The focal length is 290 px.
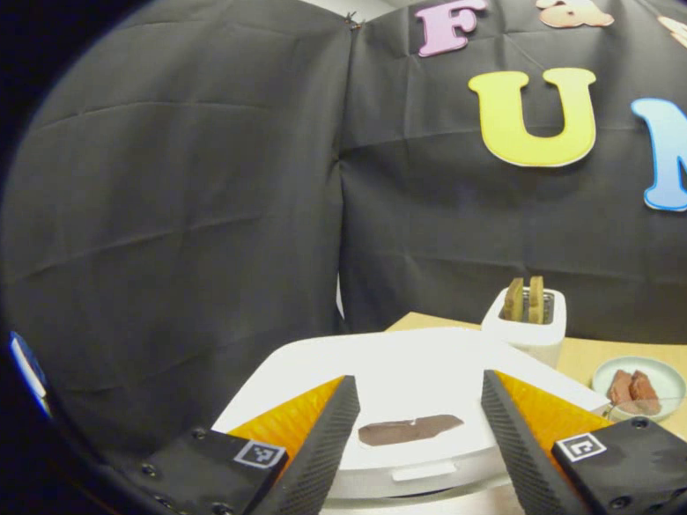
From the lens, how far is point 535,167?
0.516 meters

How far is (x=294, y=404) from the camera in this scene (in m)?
0.116

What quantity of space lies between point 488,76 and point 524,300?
68.7cm

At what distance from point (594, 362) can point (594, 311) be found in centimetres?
15.9

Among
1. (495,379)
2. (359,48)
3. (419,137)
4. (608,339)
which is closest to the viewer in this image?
(495,379)

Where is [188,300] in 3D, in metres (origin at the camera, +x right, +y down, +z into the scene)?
(-0.461, 0.137, 0.726)

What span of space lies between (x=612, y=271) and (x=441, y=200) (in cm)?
50.9

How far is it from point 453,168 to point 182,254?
0.796 meters

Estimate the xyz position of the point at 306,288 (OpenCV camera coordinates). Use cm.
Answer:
(-13.3, 11.9, 96.5)

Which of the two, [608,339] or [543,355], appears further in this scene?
[608,339]

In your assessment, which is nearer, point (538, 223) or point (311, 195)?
point (538, 223)

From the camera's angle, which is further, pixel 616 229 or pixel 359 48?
pixel 359 48

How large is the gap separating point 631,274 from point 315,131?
106.6 centimetres

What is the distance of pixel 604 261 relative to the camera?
431 millimetres

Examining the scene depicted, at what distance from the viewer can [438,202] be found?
0.742m

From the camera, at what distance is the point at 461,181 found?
0.675m

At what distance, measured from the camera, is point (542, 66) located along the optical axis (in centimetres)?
42.7

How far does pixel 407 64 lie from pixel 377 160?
1.365ft

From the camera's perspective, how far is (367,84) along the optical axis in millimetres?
863

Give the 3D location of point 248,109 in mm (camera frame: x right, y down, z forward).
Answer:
(-332, -516, 743)

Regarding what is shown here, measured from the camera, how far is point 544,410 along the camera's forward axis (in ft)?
0.259

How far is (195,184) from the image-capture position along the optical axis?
2.286ft

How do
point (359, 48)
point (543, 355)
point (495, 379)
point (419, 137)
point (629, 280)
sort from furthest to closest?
point (359, 48), point (419, 137), point (629, 280), point (543, 355), point (495, 379)
